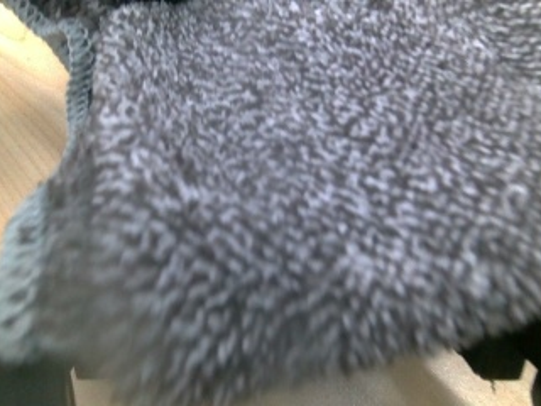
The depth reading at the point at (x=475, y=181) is fifty-three millimetres.
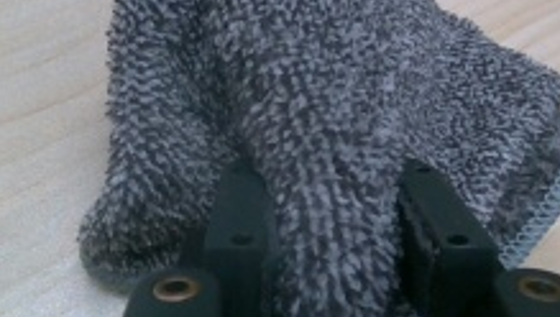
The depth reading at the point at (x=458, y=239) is seventy-six millimetres.
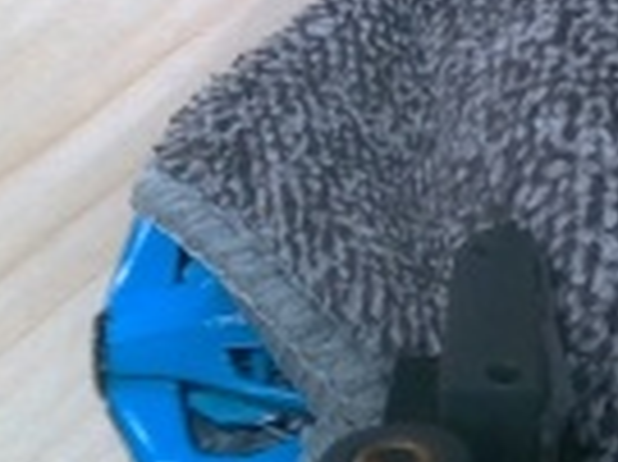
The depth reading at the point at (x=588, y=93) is ninety-five millimetres.
